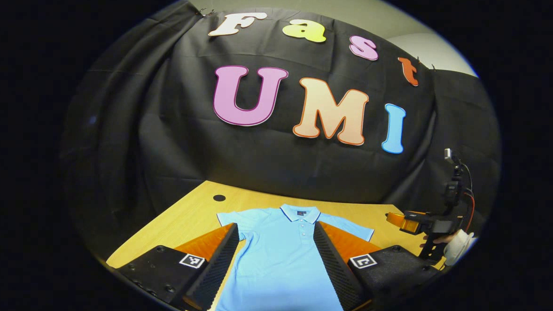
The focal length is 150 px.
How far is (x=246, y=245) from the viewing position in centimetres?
32.4

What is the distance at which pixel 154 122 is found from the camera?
565mm

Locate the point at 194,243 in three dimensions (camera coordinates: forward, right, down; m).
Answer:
(0.087, -0.066, 0.079)

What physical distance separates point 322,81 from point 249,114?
34.4 cm

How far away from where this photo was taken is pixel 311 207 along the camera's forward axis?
1.834 ft

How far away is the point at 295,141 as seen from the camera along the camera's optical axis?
610mm

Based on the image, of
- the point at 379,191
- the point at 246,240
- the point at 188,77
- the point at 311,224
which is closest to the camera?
the point at 246,240

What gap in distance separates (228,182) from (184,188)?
0.798 ft

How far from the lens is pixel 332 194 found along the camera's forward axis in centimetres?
65.0

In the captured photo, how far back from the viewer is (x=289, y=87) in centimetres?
55.7

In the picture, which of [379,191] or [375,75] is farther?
[379,191]

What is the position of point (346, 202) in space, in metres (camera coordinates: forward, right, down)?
(0.653, 0.347, 0.260)

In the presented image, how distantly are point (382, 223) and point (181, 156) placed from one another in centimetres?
96.7

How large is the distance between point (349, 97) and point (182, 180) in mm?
895

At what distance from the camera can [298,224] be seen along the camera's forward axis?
445mm

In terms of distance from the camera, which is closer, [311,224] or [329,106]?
[311,224]

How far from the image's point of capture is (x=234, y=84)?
55.6cm
